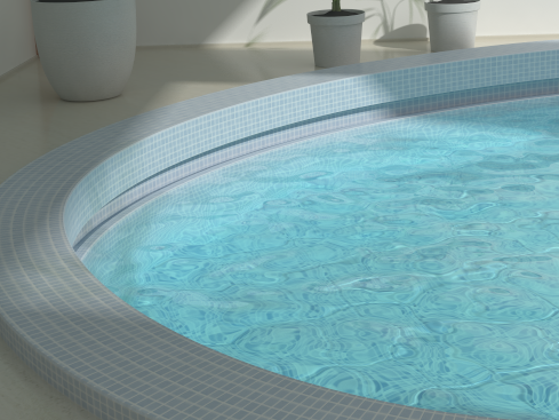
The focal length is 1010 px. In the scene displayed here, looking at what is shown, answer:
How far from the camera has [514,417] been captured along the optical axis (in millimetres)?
3098

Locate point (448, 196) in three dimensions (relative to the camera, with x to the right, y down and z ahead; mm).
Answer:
(842, -71, 5094)

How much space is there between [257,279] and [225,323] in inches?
16.4

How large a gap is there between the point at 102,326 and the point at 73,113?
3.25 m

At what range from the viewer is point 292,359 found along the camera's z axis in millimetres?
3491

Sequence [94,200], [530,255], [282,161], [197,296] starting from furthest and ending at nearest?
[282,161], [94,200], [530,255], [197,296]

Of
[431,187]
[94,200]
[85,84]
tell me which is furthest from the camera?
[85,84]

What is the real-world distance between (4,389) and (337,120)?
157 inches

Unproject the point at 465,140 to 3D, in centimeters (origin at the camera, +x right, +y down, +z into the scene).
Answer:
(111, -42, 609)

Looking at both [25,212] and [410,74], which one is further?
[410,74]

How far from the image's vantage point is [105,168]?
4716mm

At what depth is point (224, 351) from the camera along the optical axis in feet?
11.7

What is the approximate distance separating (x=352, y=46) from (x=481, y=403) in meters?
4.23

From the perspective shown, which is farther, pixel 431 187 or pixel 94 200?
pixel 431 187

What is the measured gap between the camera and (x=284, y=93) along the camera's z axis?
6.00m

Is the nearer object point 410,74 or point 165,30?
point 410,74

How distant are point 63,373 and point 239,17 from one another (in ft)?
18.6

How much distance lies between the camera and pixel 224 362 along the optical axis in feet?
9.03

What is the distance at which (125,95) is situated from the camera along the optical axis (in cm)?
646

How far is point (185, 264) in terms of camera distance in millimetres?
4343

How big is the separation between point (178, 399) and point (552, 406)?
1225 millimetres

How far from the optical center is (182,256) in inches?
175

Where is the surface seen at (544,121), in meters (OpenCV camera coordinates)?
(1.67, -0.56, 6.43)
